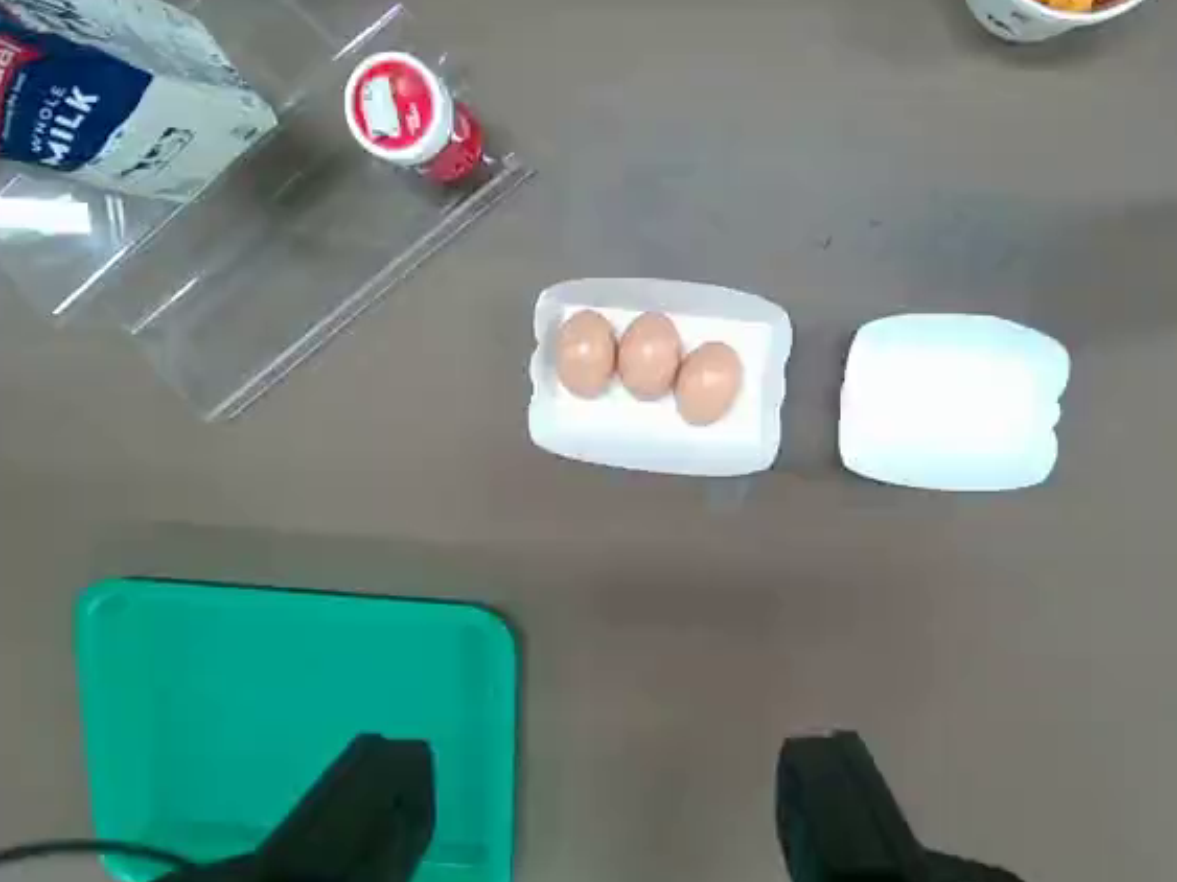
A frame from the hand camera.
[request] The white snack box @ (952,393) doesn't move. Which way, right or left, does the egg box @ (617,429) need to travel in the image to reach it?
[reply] Right
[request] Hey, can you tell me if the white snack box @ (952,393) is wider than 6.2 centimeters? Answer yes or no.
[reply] Yes
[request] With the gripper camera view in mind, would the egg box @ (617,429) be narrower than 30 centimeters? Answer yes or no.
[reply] Yes
